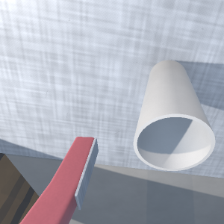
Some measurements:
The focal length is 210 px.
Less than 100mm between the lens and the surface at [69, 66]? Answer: no
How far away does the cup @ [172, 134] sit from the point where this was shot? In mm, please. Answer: around 219mm
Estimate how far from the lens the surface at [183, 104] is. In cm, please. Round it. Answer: around 16cm
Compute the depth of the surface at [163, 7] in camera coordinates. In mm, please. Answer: around 207mm
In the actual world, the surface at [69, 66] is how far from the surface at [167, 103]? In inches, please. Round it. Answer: around 6in
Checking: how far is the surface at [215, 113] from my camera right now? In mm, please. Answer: around 279mm
